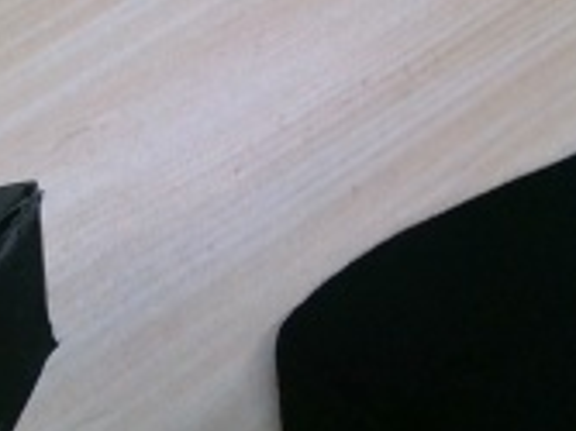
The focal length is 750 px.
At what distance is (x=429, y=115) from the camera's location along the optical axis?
0.572 ft

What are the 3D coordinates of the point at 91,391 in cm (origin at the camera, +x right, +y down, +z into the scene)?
(-3.6, 3.2, 13.8)

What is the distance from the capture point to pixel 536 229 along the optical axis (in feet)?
0.525

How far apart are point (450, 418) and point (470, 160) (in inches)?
2.35

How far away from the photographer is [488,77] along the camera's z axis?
0.182 m

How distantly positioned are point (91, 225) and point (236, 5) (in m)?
0.068

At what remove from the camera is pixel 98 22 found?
0.580ft

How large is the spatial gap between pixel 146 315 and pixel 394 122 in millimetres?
71

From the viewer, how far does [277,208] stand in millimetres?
159

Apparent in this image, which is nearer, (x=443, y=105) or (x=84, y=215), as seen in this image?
(x=84, y=215)

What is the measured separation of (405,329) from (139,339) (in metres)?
0.051

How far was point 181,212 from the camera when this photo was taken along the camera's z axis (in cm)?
15.6

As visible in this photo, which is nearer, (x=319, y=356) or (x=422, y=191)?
(x=319, y=356)

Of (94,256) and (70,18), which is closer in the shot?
(94,256)

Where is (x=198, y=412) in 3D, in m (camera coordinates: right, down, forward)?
(-0.017, 0.036, 0.138)

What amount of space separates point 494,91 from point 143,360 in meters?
0.103

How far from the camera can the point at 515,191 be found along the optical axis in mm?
165

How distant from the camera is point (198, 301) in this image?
0.485ft

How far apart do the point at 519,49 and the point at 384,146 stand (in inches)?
1.85

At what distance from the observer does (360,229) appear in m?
0.159

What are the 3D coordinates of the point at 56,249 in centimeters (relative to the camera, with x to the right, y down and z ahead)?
(-4.7, 0.7, 14.9)
